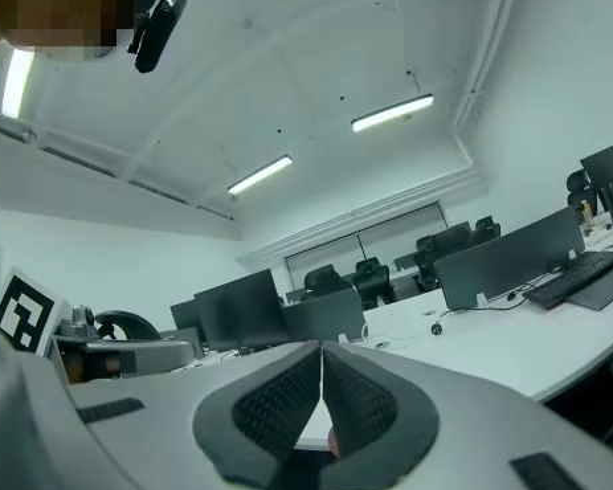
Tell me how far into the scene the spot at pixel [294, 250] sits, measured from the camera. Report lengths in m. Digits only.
4.55

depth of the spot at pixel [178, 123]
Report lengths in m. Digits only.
2.28

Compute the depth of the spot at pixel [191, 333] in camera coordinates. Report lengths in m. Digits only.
1.35

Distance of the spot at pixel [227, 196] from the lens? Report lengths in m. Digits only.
4.26

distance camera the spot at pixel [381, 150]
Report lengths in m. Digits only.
3.61

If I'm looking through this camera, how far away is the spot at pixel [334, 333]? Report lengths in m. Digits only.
0.92

